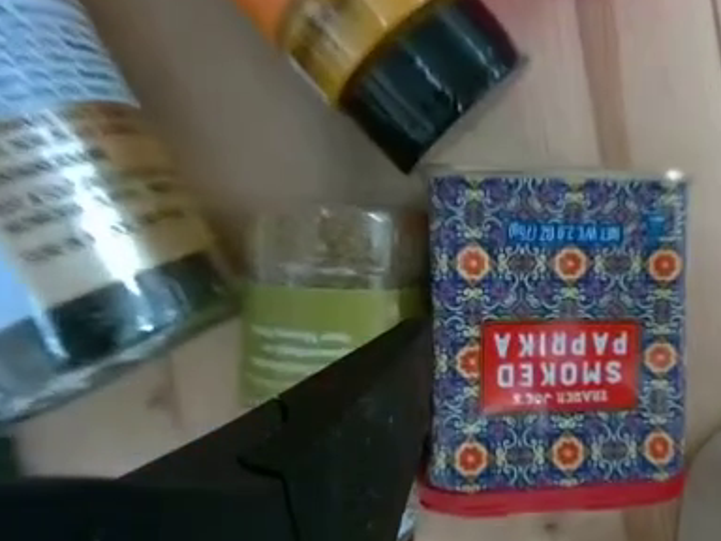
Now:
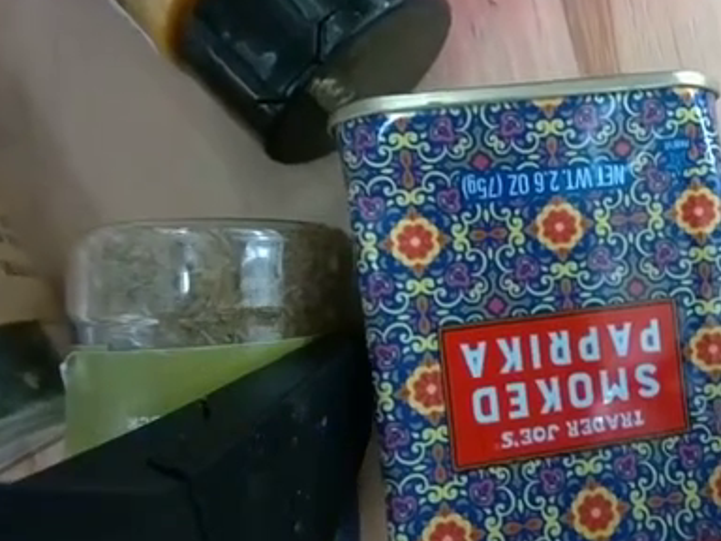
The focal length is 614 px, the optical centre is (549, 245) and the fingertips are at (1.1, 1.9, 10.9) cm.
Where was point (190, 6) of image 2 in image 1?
[358, 73]
